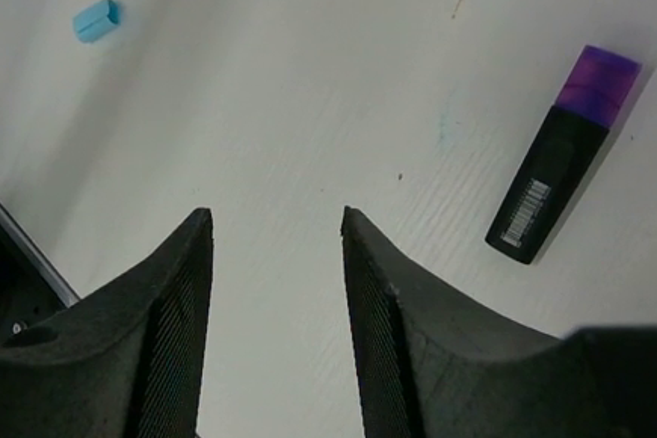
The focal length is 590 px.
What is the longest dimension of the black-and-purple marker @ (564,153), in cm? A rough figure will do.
10
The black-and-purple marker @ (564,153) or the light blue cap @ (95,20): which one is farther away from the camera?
light blue cap
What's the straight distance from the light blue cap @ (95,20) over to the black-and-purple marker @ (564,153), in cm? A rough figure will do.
35
